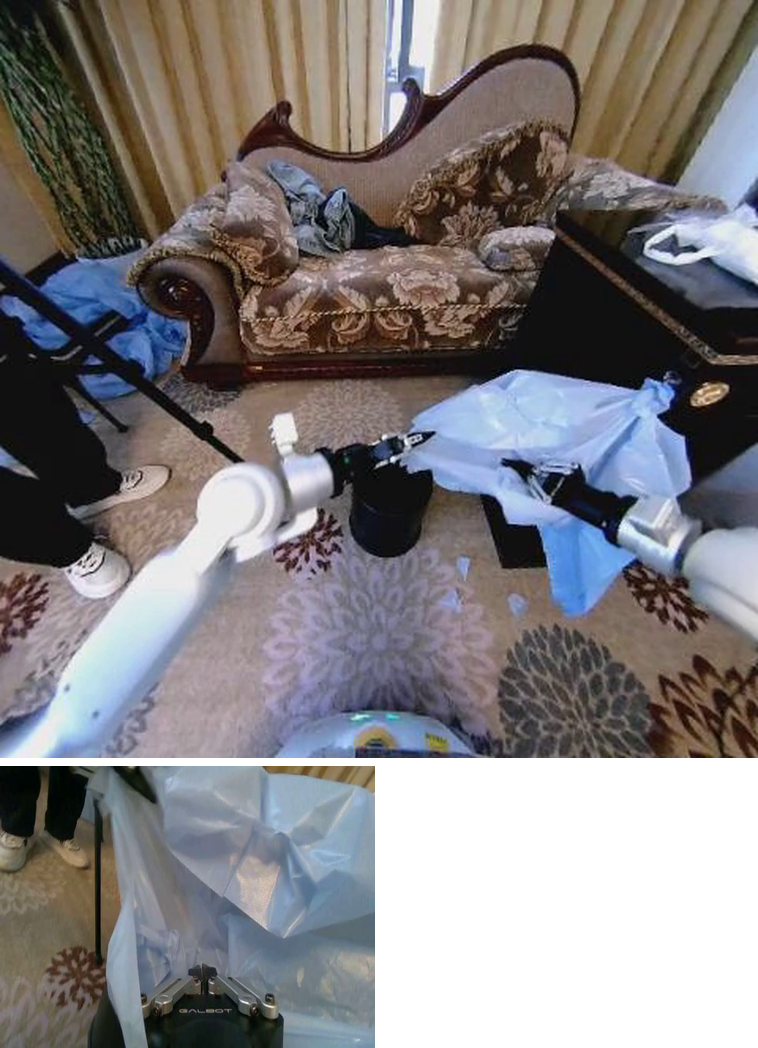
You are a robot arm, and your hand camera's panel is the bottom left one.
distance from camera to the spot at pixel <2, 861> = 77.2 cm.
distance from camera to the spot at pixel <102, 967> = 76.4 cm.
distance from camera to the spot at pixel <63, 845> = 100.7 cm.
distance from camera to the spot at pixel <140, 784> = 22.0 cm.
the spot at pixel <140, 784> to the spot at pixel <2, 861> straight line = 90.1 cm.
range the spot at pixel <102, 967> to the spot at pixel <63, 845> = 59.1 cm.
